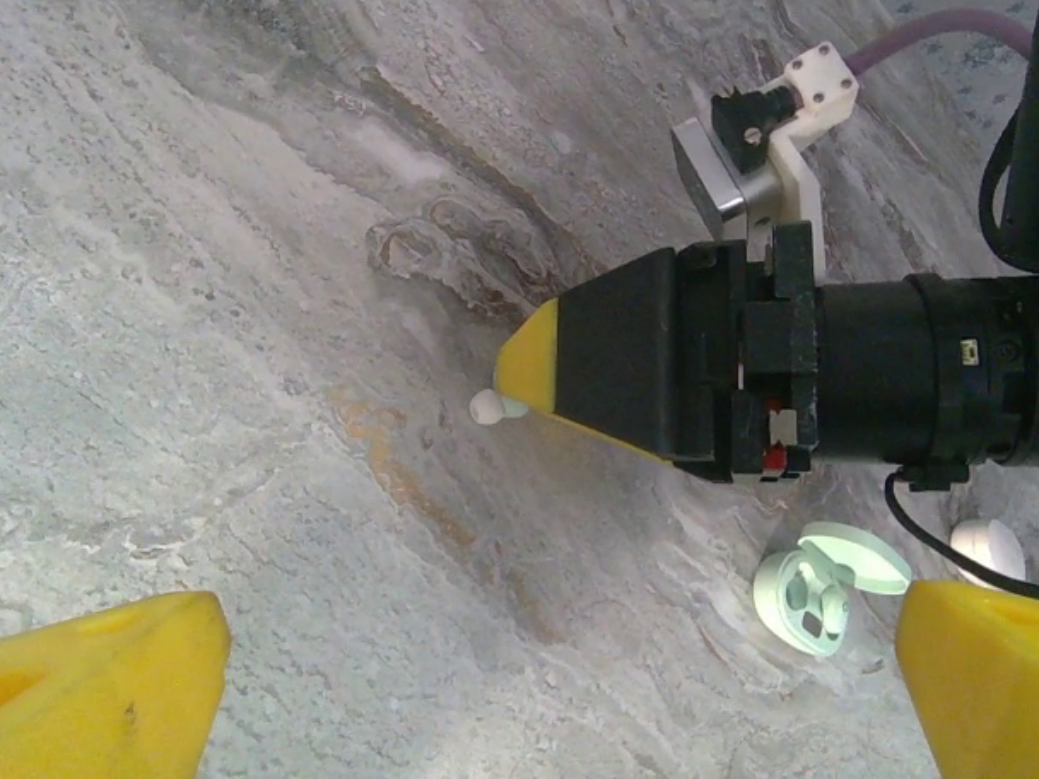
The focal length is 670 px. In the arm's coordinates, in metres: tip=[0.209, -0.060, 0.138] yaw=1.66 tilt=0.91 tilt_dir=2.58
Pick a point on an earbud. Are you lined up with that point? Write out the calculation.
Earbud: at (489, 409)
Spot straight below the gripper: (285, 573)
Error right in the image ≈ 0.066 m
Error up in the image ≈ 0.054 m
Image right, in the arm's axes = (cos(yaw), sin(yaw)) = (cos(1.66), sin(1.66)) = (-0.089, 0.996)
Image up, in the arm's axes = (-sin(yaw), cos(yaw)) = (-0.996, -0.089)
Move = error right · image right + error up · image up = 0.066 · (-0.089, 0.996) + 0.054 · (-0.996, -0.089) = (-0.060, 0.061) m
Target = tip + move = (0.209, -0.060) + (-0.060, 0.061) = (0.149, 0.001) m
Length of the move = √((-0.060)² + 0.061²) = 0.086 m
Lined up (within 0.02 m)? 0.086 ≥ 0.02, so no
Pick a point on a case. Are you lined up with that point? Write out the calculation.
Case: at (827, 588)
Spot straight below the gripper: (285, 573)
Error right in the image ≈ 0.253 m
Error up in the image ≈ -0.017 m
Image right, in the arm's axes = (cos(yaw), sin(yaw)) = (cos(1.66), sin(1.66)) = (-0.089, 0.996)
Image up, in the arm's axes = (-sin(yaw), cos(yaw)) = (-0.996, -0.089)
Move = error right · image right + error up · image up = 0.253 · (-0.089, 0.996) + (-0.017) · (-0.996, -0.089) = (-0.006, 0.254) m
Target = tip + move = (0.209, -0.060) + (-0.006, 0.254) = (0.203, 0.194) m
Length of the move = √((-0.006)² + 0.254²) = 0.254 m
Lined up (within 0.02 m)? 0.254 ≥ 0.02, so no
